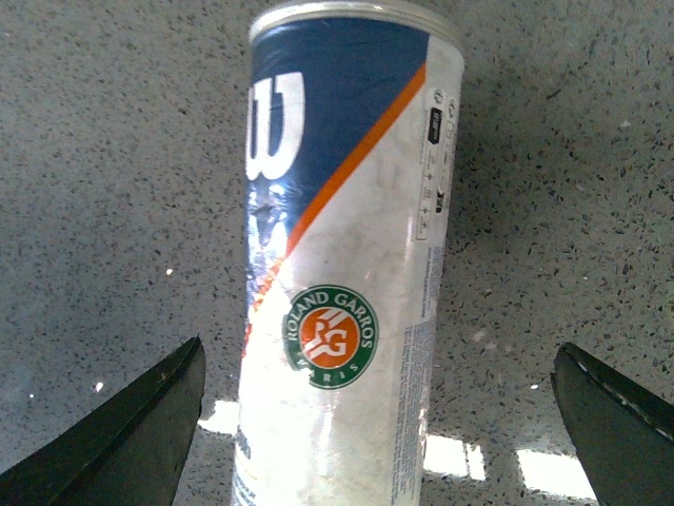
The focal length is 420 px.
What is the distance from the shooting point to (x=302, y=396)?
4.72 inches

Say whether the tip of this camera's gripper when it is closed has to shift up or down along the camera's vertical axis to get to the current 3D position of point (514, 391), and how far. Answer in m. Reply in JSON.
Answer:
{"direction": "down", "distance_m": 0.035}

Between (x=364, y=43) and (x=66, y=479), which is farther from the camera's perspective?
(x=364, y=43)

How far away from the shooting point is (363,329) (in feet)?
0.38

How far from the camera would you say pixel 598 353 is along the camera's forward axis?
16.8cm

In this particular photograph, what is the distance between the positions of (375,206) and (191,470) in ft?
0.65

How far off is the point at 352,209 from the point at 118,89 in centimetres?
18.1

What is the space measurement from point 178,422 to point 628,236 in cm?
17.0

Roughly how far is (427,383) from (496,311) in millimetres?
60

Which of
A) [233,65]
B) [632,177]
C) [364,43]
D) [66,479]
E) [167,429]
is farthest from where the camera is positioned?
[233,65]

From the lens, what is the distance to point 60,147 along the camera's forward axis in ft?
0.77

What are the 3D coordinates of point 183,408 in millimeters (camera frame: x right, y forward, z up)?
(-33, 88, -32)

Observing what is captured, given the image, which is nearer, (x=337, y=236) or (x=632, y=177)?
(x=337, y=236)

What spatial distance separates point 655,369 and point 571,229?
0.06m

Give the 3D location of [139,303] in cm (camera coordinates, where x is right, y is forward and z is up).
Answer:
(-10.8, 22.8, -2.5)

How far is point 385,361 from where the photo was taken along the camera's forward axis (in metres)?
0.12

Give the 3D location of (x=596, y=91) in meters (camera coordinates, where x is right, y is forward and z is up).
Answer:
(0.101, 0.161, 0.065)

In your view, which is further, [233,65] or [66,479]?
[233,65]

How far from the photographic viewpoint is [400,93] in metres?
0.11

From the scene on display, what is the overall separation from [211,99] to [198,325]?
0.376 ft

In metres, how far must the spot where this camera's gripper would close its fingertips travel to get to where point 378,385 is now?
0.02

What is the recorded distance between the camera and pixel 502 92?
170 millimetres

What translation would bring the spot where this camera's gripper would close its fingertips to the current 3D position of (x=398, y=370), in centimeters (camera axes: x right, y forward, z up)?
(1.0, 2.2, -1.0)

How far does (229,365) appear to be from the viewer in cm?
21.5

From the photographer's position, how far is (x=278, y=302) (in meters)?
0.12

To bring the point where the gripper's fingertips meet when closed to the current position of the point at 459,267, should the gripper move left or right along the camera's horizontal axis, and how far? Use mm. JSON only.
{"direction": "right", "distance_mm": 45}

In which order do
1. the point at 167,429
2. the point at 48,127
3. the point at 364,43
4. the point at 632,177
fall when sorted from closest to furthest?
1. the point at 167,429
2. the point at 364,43
3. the point at 632,177
4. the point at 48,127
